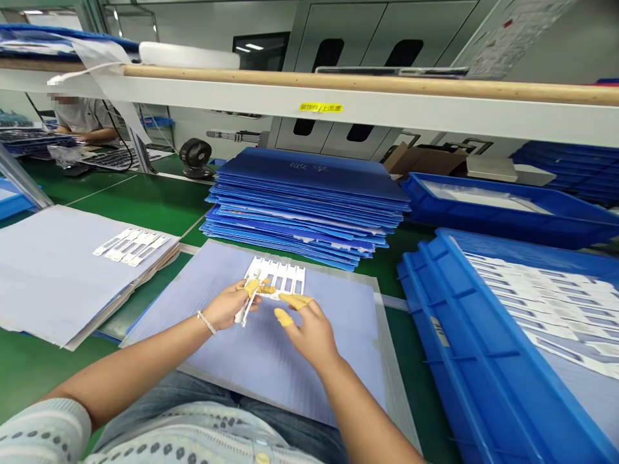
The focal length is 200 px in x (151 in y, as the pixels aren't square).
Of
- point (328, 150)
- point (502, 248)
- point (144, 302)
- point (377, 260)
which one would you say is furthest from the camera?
point (377, 260)

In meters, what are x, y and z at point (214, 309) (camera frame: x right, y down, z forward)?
(-0.145, 0.166, 0.289)

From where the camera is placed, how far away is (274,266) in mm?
570

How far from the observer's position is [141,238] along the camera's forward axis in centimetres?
44.8

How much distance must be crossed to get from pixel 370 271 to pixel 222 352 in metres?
1.31

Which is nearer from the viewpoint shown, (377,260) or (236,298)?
(236,298)

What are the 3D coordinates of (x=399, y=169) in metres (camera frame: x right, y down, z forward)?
(0.440, -0.444, 1.332)

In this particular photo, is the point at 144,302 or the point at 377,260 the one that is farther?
the point at 377,260

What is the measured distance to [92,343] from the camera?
25.71 inches

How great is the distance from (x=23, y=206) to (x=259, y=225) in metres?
0.85

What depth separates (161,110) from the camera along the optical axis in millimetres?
2286

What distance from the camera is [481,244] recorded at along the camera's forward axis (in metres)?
0.70

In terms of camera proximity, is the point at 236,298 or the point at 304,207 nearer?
the point at 236,298

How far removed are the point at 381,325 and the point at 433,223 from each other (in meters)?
0.68

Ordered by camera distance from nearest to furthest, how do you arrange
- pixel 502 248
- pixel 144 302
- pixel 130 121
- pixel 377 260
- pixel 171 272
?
pixel 130 121, pixel 144 302, pixel 171 272, pixel 502 248, pixel 377 260

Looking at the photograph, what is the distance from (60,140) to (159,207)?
74.9cm

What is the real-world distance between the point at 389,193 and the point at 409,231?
0.96 m

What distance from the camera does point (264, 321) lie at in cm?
42.9

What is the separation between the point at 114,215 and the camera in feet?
2.65

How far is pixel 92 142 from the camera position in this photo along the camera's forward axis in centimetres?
97.8

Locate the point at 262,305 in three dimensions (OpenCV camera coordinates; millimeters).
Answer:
(-105, 223, 452)

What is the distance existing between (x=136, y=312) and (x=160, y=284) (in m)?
0.10

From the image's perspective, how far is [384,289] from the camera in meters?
1.48
